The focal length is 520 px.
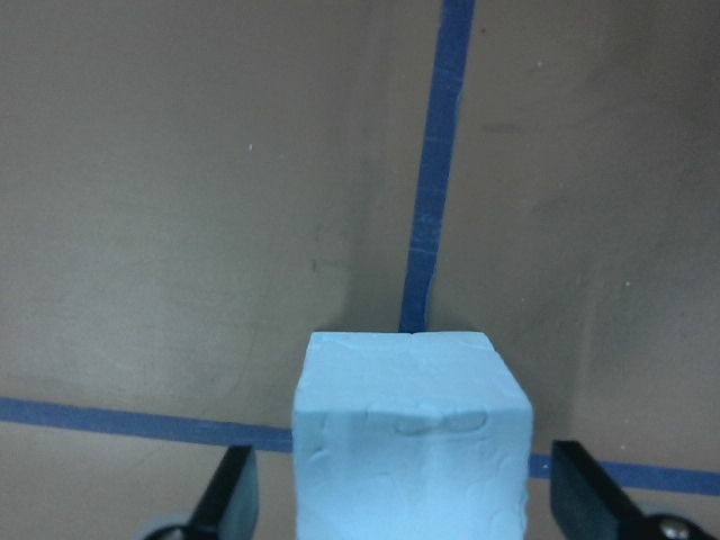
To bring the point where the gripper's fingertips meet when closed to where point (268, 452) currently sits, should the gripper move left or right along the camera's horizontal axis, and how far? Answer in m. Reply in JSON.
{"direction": "left", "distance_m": 0.048}

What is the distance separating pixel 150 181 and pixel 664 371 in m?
0.191

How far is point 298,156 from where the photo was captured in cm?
17.1

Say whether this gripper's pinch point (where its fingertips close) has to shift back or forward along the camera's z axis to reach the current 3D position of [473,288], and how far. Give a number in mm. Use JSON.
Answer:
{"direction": "forward", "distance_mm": 20}

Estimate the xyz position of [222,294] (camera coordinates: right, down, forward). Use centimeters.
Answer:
(-5.0, 1.0, 18.1)

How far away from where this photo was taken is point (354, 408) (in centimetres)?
12.9

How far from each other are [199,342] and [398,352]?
0.073 meters

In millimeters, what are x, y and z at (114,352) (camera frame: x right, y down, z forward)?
(-90, 31, 186)

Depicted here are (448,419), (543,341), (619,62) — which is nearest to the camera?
(448,419)

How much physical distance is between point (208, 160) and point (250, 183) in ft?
0.051

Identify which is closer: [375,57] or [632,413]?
[375,57]

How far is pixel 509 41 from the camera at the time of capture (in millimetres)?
162

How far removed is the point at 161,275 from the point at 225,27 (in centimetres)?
8.4

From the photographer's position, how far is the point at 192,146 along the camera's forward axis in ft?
0.558

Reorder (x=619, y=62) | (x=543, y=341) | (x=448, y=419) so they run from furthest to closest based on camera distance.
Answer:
(x=543, y=341) → (x=619, y=62) → (x=448, y=419)

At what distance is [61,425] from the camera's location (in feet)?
0.632

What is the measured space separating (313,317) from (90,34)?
0.116 m

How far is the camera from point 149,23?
162mm

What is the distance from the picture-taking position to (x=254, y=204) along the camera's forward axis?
17.4 centimetres

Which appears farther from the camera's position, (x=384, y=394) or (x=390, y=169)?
(x=390, y=169)

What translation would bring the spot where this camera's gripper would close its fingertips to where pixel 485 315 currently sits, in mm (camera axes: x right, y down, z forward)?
(31, -43, 22)

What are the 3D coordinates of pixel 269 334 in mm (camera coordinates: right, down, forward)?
(-34, 24, 184)

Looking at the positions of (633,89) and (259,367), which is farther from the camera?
(259,367)

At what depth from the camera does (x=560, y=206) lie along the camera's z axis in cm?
17.3

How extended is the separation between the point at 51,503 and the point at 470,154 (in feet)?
0.671

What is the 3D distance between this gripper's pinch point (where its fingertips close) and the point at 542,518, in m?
0.079

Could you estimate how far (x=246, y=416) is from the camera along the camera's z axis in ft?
0.627
